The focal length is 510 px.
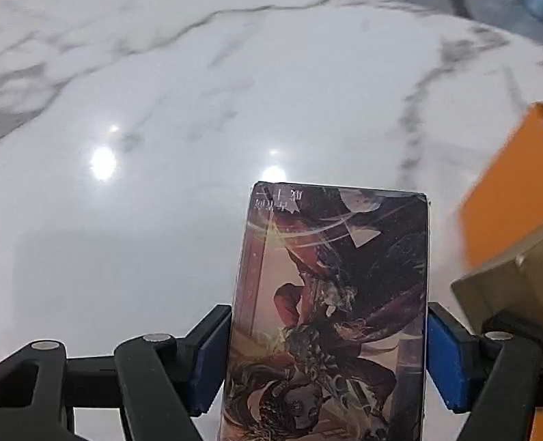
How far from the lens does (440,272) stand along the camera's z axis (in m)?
0.34

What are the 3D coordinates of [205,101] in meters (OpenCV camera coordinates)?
(-0.052, -0.092, 0.389)

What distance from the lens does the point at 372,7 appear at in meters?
0.52

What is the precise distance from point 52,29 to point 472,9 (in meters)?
1.39

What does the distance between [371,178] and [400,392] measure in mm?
261

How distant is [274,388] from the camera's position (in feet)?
0.44

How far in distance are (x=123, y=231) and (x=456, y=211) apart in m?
0.24

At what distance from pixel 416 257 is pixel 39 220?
0.823 feet

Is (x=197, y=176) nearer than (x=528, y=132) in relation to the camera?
No

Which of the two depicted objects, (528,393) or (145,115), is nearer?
(528,393)

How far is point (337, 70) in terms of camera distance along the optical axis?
441 millimetres

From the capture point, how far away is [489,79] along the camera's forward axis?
19.19 inches

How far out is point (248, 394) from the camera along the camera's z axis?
0.13 metres

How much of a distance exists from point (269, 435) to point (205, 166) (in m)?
0.25

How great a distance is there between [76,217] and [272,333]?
217 mm

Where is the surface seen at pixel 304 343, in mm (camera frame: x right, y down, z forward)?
(9, 34, 137)

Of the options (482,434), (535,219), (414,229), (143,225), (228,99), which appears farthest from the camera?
(228,99)

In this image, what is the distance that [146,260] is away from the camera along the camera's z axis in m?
0.30

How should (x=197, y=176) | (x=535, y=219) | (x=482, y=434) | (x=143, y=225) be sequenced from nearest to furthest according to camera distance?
(x=482, y=434), (x=535, y=219), (x=143, y=225), (x=197, y=176)

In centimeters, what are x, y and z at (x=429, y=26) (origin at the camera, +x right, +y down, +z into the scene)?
(17.3, -21.7, 52.1)

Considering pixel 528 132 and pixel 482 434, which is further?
pixel 528 132

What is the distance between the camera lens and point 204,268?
1.016ft

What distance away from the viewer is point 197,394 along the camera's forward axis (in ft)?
0.35
